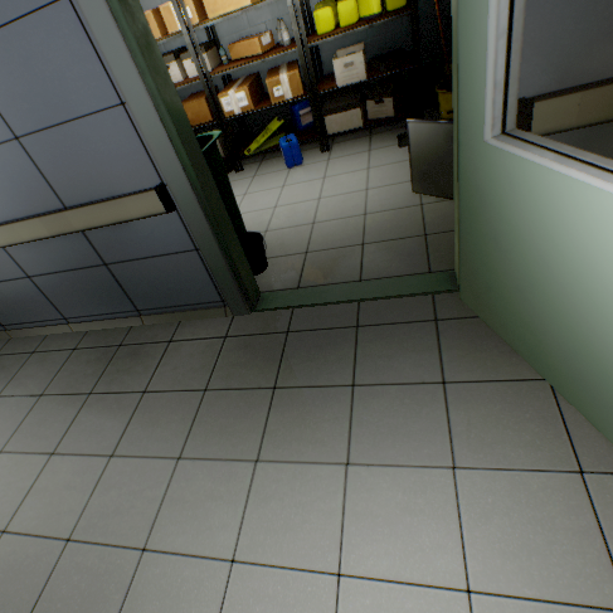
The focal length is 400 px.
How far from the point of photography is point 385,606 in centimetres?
156

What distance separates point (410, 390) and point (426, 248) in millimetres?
1370

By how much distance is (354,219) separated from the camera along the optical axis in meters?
3.86

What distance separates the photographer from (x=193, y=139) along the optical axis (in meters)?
2.47

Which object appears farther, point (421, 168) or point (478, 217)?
point (421, 168)

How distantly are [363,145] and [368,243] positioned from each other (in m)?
2.21

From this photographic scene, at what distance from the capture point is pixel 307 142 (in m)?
5.27

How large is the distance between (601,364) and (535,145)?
35.6 inches

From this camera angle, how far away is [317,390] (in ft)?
8.01

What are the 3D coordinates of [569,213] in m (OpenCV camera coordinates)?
(0.95, -0.34, 1.57)

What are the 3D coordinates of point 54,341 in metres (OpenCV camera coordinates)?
(-2.37, 0.33, 3.60)

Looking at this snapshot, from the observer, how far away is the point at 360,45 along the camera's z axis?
4.85 meters

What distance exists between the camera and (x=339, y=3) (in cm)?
445

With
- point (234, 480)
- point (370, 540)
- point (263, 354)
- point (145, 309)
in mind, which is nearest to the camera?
point (370, 540)

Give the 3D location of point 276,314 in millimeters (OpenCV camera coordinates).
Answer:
(-245, 64, 3094)

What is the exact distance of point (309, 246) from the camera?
3.71 metres

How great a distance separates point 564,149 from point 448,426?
1.30 meters

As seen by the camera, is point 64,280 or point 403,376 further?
point 64,280

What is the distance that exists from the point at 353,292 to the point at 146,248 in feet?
5.08

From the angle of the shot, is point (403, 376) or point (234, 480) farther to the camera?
point (403, 376)

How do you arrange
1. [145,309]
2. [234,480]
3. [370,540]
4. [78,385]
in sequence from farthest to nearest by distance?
[145,309]
[78,385]
[234,480]
[370,540]

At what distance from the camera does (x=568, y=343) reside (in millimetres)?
1844

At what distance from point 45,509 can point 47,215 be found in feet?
6.33
